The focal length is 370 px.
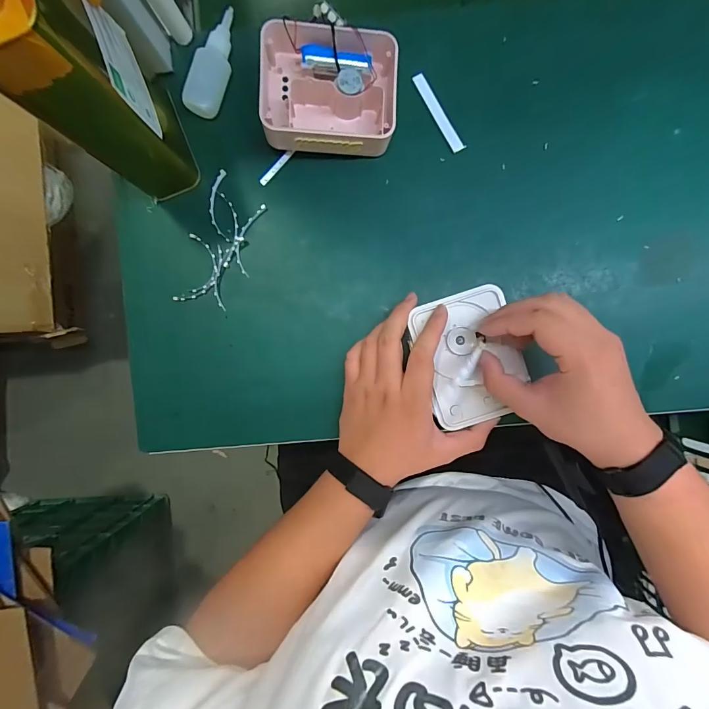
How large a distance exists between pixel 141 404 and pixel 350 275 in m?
0.27

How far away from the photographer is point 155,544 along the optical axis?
1063 mm

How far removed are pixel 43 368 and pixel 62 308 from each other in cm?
23.7

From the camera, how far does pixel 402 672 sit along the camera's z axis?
230 mm

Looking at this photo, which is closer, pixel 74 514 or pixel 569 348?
pixel 569 348

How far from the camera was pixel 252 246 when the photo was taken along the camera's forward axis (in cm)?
40.3

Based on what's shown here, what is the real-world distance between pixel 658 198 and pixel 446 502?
0.39 meters

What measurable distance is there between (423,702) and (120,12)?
0.55 m

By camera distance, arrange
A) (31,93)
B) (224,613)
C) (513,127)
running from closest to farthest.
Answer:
(31,93)
(224,613)
(513,127)

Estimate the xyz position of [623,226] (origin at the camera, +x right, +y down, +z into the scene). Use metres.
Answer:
(0.282, -0.134, 0.391)

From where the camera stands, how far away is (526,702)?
206 mm

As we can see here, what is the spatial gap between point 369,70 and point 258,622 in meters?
0.54

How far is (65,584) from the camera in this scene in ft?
2.46

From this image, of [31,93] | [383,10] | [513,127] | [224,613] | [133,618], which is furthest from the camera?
[133,618]

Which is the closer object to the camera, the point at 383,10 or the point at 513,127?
the point at 513,127

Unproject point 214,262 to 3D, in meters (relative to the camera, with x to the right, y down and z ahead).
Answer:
(-0.149, -0.098, 0.398)

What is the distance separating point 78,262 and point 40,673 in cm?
99.1

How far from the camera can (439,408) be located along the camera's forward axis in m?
0.36

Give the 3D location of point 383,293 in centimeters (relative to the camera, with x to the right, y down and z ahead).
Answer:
(3.1, -6.5, 40.0)

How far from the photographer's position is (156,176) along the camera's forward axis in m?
0.36

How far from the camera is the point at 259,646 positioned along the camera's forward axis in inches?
13.53

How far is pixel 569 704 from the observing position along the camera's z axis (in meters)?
0.20
